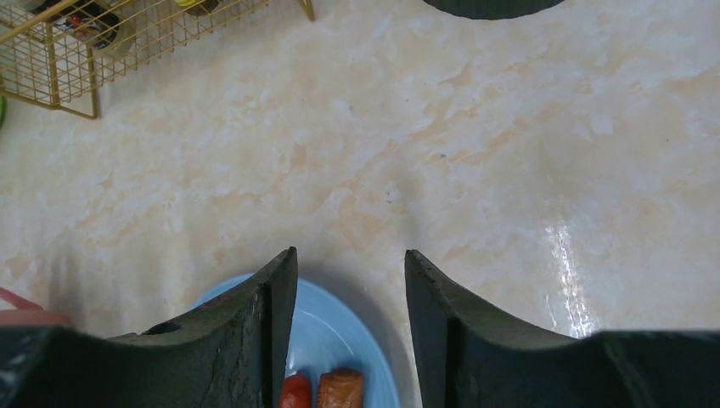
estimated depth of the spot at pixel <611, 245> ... 9.3 inches.
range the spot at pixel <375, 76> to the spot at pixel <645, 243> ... 8.7 inches.
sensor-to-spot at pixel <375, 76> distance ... 11.5 inches.
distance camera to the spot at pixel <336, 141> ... 11.7 inches.
